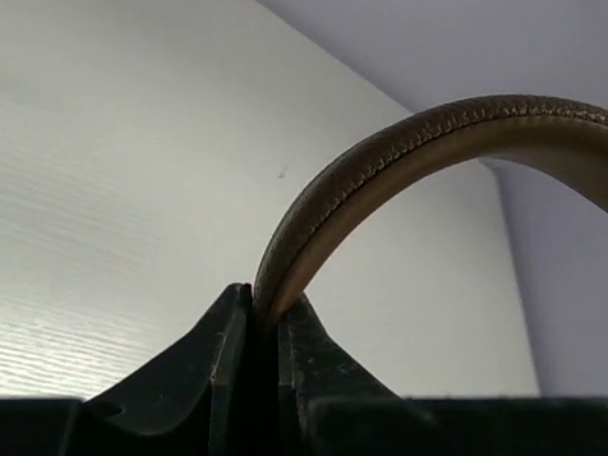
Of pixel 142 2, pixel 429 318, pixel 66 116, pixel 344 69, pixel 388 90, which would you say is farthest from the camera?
pixel 388 90

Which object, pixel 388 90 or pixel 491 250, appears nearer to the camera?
pixel 388 90

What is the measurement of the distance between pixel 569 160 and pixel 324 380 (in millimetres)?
102

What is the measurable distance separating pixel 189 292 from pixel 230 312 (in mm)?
295

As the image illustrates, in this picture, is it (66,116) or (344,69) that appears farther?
(344,69)

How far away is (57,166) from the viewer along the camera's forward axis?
0.366m

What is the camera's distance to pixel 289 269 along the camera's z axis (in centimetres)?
12.5

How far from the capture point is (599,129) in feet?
0.475

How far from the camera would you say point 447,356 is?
628mm

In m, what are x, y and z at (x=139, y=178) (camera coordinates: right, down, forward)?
(-0.115, -0.034, 0.410)

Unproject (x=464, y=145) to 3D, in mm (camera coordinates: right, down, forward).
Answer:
(35, -18, 133)

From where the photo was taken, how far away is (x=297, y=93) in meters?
0.588

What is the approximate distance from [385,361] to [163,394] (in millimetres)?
484

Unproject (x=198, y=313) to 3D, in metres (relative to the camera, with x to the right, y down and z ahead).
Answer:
(-0.073, 0.059, 0.408)

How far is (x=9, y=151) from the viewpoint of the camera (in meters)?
0.346

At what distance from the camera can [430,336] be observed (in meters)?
0.616

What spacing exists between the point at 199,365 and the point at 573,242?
811mm

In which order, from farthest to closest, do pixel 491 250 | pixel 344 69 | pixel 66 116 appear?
pixel 491 250 → pixel 344 69 → pixel 66 116

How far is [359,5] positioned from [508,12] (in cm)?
16.1

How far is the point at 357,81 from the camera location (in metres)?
0.689

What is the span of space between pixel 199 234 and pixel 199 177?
48 millimetres

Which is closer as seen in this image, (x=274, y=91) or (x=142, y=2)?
(x=142, y=2)

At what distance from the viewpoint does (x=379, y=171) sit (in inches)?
5.07
